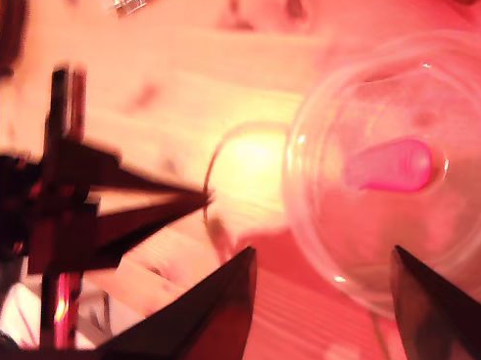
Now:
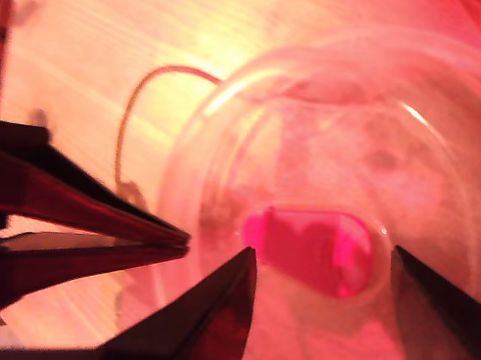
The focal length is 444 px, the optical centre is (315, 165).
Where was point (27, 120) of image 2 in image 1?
[160, 170]
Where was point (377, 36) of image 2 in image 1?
[403, 44]
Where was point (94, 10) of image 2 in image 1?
[200, 81]
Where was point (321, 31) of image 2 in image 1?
[365, 51]
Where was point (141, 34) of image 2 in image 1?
[238, 88]
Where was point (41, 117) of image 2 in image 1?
[170, 164]
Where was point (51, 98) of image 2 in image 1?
[176, 149]
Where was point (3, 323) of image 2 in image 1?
hidden
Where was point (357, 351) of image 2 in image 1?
[435, 251]
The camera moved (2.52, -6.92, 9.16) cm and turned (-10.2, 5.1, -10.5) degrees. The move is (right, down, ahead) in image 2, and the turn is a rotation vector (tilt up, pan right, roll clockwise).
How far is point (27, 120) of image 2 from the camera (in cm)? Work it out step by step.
In image 1: (160, 170)
Lens distortion: small
Without the rotation = (160, 170) rotated by (10.2, -5.1, 10.5) degrees = (120, 55)
Disparity in x = 120 − 27 = 93 px
Pixels from centre = 120 − 315 = -195 px
Depth = (focal length × move right − pixels from centre × move ahead) ÷ disparity = (444 × 2.52 − (-195) × 9.16) ÷ 93 = (1118.88 − (-1786.2)) ÷ 93 = 2905.08 ÷ 93 = 31.2 cm
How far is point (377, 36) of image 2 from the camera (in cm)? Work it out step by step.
In image 1: (403, 44)
Lens distortion: small
Without the rotation = (403, 44) rotated by (10.2, -5.1, 10.5) degrees = (396, -27)
Disparity in y = -27 − 36 = -63 px
Pixels from centre = -27 − 165 = -192 px
Depth = (focal length × move down − pixels from centre × move ahead) ÷ disparity = (444 × (-6.92) − (-192) × 9.16) ÷ (-63) = (-3072.48 − (-1758.72)) ÷ (-63) = -1313.76 ÷ (-63) = 20.9 cm
